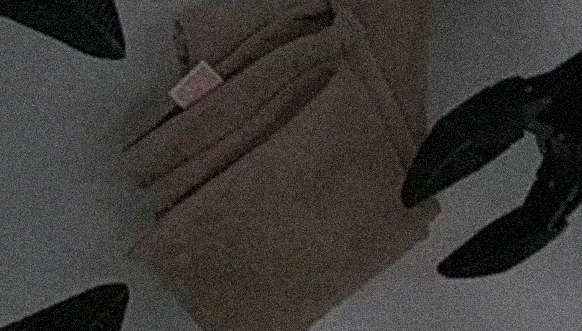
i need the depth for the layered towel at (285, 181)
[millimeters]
Around 305 mm
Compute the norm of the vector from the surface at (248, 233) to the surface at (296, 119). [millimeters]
Around 74 mm
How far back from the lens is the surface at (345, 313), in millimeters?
Around 408 mm
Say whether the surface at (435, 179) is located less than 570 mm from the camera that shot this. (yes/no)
Yes
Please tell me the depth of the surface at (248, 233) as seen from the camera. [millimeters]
Around 303 mm
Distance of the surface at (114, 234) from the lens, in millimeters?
Around 304 mm
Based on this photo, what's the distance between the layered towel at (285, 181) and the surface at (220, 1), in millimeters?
Around 110 mm
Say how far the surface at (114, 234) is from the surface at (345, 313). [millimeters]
Around 199 mm
